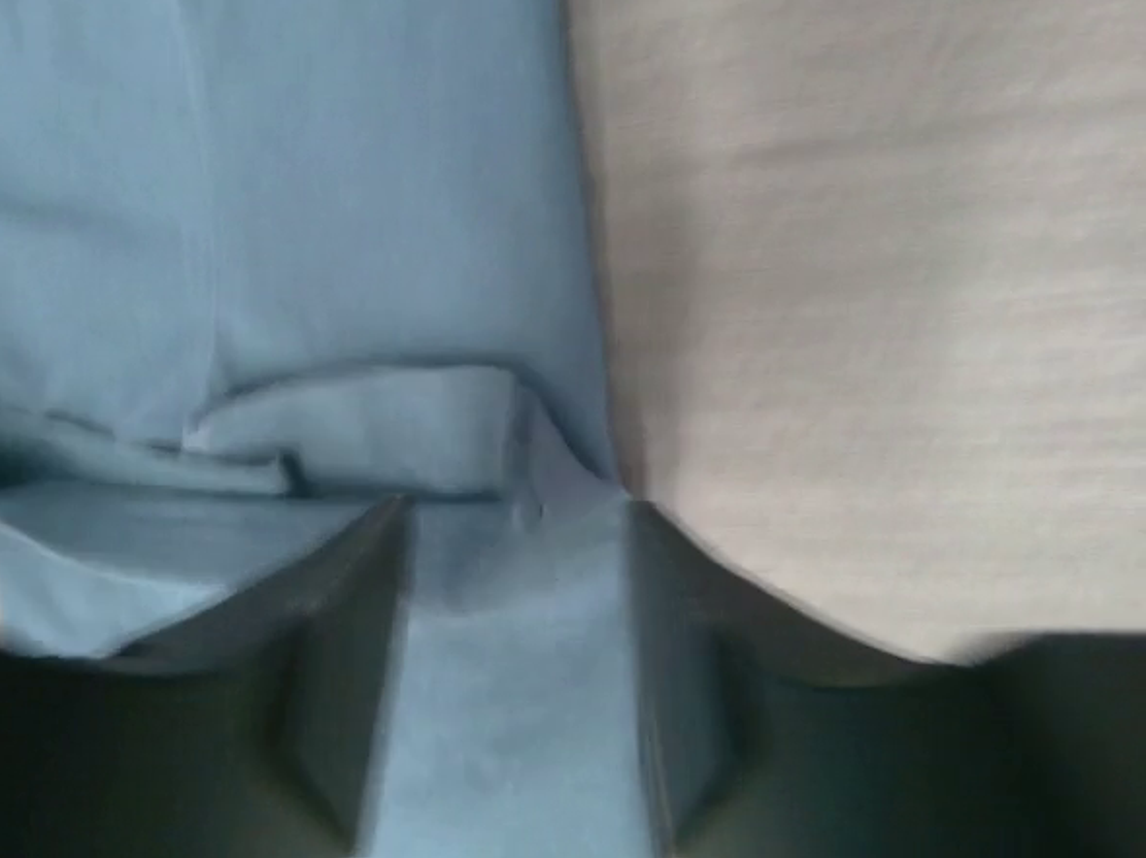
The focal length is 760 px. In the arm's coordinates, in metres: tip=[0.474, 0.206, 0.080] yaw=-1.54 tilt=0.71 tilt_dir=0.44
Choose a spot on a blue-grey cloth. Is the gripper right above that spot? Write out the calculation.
Blue-grey cloth: at (245, 253)
Where the gripper would land: (582, 447)
Offset right in the image ≈ -0.100 m
Offset up in the image ≈ 0.048 m
Image right, in the arm's axes = (cos(yaw), sin(yaw)) = (cos(-1.54), sin(-1.54)) = (0.031, -1.000)
Image up, in the arm's axes = (-sin(yaw), cos(yaw)) = (1.000, 0.031)
Move = offset right × image right + offset up × image up = -0.100 × (0.031, -1.000) + 0.048 × (1.000, 0.031) = (0.045, 0.101) m
Target = tip + move = (0.474, 0.206) + (0.045, 0.101) = (0.519, 0.307) m
Length of the move = √(0.045² + 0.101²) = 0.111 m
Lined up (within 0.02 m)? 0.111 ≥ 0.02, so no
